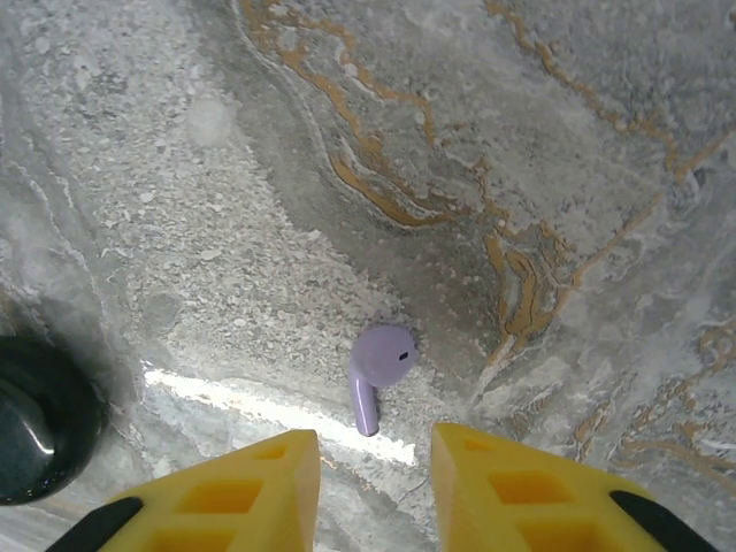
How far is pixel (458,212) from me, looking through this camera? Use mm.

114 mm

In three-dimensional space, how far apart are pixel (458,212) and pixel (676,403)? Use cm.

7.8 cm

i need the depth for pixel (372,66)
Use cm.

10.9 cm

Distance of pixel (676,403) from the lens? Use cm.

11.8 cm

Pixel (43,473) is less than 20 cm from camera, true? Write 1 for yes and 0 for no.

1

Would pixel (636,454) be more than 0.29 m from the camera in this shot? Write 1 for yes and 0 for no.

0

